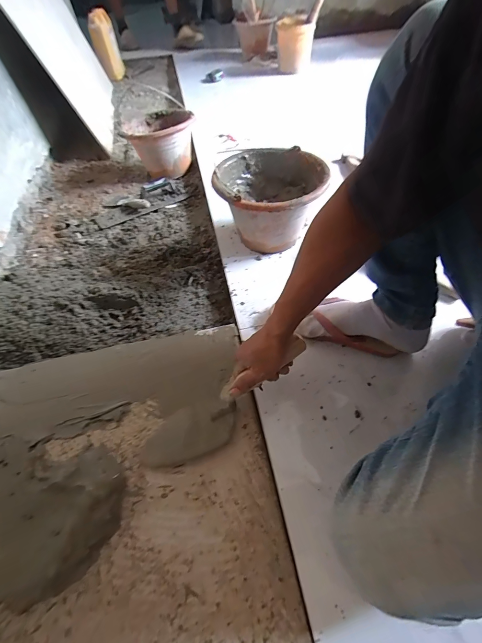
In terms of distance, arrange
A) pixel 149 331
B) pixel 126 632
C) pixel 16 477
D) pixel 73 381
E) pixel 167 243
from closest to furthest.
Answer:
1. pixel 126 632
2. pixel 16 477
3. pixel 73 381
4. pixel 149 331
5. pixel 167 243

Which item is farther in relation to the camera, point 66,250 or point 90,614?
point 66,250

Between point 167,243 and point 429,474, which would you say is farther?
point 167,243

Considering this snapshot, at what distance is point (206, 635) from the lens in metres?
0.334

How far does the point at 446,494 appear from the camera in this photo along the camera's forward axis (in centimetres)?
26.9

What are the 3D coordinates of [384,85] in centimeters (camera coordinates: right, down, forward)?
(16.7, -27.5, 33.9)

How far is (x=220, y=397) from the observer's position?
1.614ft

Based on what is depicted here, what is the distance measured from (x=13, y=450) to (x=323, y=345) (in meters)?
0.554

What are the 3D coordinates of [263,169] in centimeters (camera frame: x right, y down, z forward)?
(5.7, -38.0, 73.0)

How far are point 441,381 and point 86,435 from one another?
599 millimetres

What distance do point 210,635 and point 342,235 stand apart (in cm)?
48.5

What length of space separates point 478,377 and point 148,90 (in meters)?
2.321

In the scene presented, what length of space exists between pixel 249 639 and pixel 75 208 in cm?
118.8

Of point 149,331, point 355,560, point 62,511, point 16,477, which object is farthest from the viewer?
point 149,331

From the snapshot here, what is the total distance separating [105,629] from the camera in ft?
1.114

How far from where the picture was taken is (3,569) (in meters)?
0.378

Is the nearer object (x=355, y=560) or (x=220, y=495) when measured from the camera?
(x=355, y=560)

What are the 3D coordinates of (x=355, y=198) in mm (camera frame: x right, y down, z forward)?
(118, -127, 300)

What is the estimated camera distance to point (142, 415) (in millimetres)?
492

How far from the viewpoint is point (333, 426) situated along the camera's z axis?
46.4 centimetres

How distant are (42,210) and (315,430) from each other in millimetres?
1135

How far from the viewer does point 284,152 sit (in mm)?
696

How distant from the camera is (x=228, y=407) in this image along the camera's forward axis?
18.81 inches
